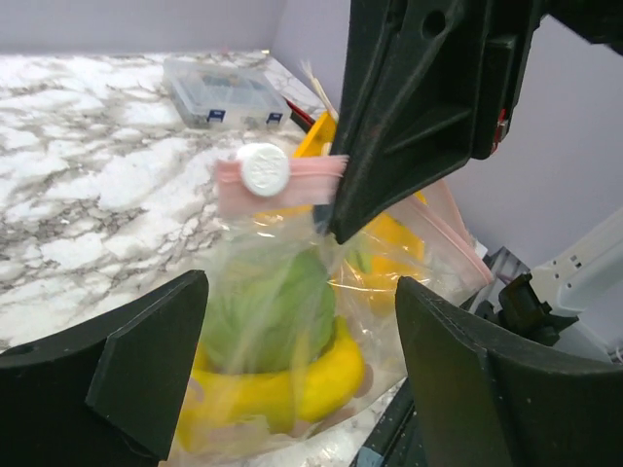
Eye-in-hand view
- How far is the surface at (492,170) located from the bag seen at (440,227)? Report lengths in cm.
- about 66.6 centimetres
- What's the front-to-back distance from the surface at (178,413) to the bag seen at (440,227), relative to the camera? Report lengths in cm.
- about 7.9 centimetres
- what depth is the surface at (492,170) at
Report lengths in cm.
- about 78.1 centimetres
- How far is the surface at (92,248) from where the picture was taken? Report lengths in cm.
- about 41.3 centimetres
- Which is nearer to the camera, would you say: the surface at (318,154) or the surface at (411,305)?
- the surface at (411,305)
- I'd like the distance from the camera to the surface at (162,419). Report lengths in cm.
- about 10.8 centimetres
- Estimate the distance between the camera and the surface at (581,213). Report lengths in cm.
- about 71.8 centimetres
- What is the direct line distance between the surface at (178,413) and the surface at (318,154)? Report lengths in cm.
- about 62.1 centimetres
